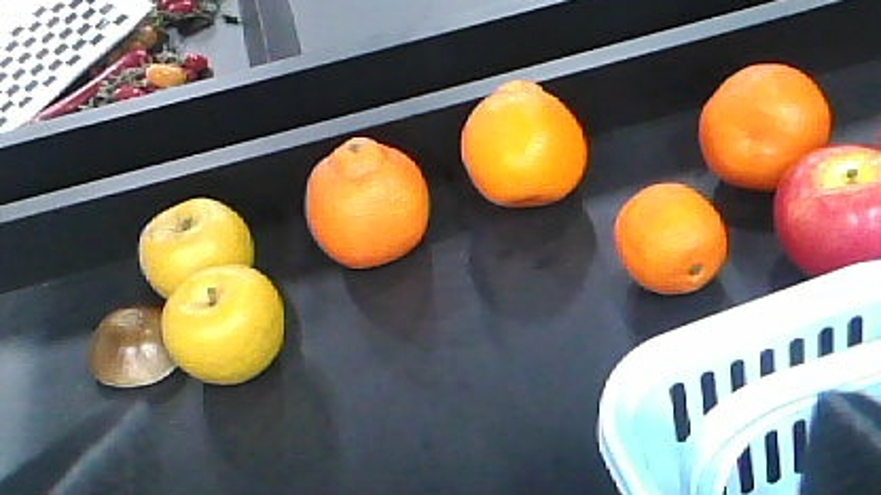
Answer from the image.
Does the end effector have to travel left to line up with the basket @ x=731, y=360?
no
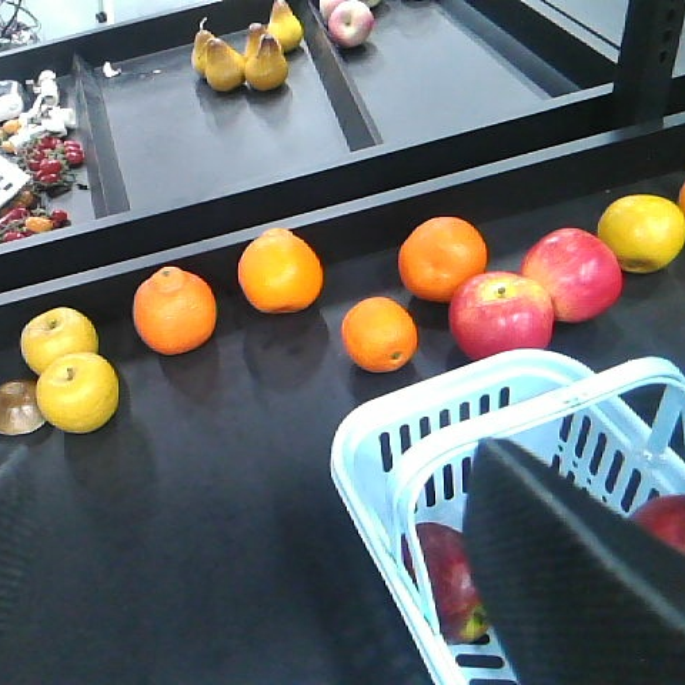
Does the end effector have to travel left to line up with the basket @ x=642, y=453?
no
